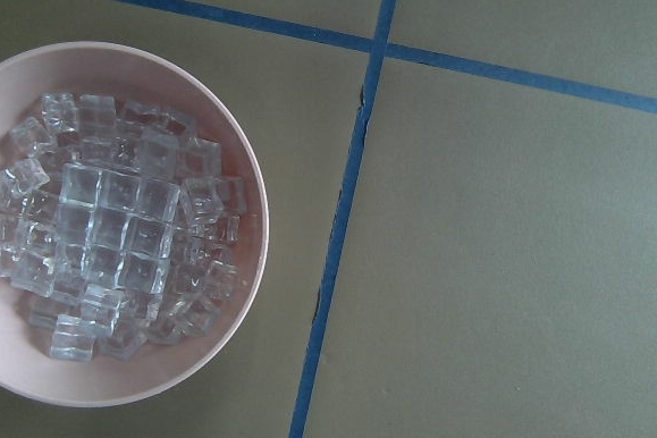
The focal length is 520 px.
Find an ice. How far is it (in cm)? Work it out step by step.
Position in the image: (73, 337)
Edges: (70, 358), (76, 317)
Span in the image = √((76 - 70)² + (358 - 317)²) = 41 px
Real span ≈ 2.6 cm
Distance from the camera = focal length × real span / span in the image = 520 × 2.6 / 41 = 33.0 cm
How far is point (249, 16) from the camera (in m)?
0.380
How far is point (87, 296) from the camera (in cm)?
33.5
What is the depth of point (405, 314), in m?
0.383
